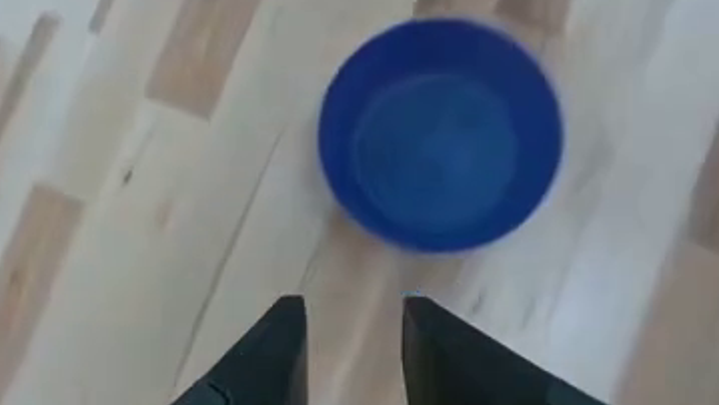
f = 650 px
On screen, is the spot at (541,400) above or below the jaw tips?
The spot at (541,400) appears below the jaw tips in the image.
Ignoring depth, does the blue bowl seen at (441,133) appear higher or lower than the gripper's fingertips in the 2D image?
In the 2D image, the blue bowl seen at (441,133) appears higher than the gripper's fingertips.
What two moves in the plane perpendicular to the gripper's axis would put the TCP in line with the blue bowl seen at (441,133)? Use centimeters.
Go 7.3 centimeters right and 3.4 centimeters down.
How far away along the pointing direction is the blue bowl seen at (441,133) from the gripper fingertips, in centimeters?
Something like 25.9 centimeters.
